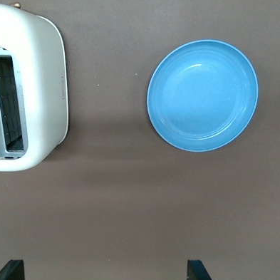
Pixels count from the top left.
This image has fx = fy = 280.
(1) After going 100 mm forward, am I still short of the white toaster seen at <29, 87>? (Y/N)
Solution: Y
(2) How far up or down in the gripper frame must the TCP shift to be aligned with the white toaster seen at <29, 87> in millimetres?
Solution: up by 141 mm
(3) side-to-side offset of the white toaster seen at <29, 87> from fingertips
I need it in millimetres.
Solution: left by 113 mm
